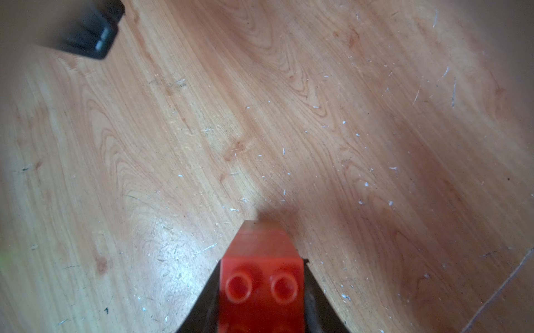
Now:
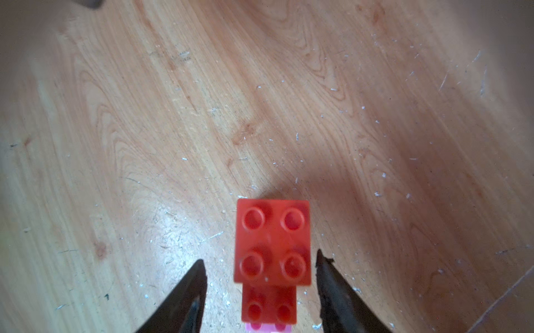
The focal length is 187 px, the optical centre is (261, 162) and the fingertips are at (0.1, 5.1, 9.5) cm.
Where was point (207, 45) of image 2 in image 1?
[201, 72]
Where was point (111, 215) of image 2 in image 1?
[112, 231]
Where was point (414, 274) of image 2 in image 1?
[401, 279]
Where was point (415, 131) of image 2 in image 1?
[393, 142]
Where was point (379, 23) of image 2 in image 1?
[355, 46]
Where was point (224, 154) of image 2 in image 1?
[216, 170]
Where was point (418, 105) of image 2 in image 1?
[395, 118]
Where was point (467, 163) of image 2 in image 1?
[444, 170]
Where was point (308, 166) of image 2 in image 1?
[295, 179]
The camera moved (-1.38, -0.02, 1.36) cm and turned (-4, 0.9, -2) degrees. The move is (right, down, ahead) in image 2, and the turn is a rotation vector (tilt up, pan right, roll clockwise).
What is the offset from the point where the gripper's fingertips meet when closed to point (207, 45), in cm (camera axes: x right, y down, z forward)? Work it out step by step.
In image 1: (201, 72)
Lens distortion: small
Without the rotation = (201, 72) rotated by (4, -0.9, 2) degrees = (199, 53)
Parallax in x = 199 − 207 = -8 px, too small to triangulate
Depth ≈ 19.7 cm
Right of the camera ≈ -5.6 cm
Down from the camera ≈ -11.5 cm
From the fingertips = (right, down, depth) − fingertips = (-5.6, -11.5, 19.7) − (0.1, 5.1, 9.5) = (-5.7, -16.6, 10.2) cm
Between the fingers? no
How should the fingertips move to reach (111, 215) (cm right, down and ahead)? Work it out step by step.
In image 1: (112, 231)
Lens distortion: small
Without the rotation = (112, 231) rotated by (4, -0.9, 2) degrees = (108, 212)
Parallax in x = 108 − 111 = -3 px, too small to triangulate
Depth ≈ 17.8 cm
Right of the camera ≈ -14.3 cm
Down from the camera ≈ 4.7 cm
From the fingertips = (right, down, depth) − fingertips = (-14.3, 4.7, 17.8) − (0.1, 5.1, 9.5) = (-14.4, -0.4, 8.3) cm
Between the fingers? no
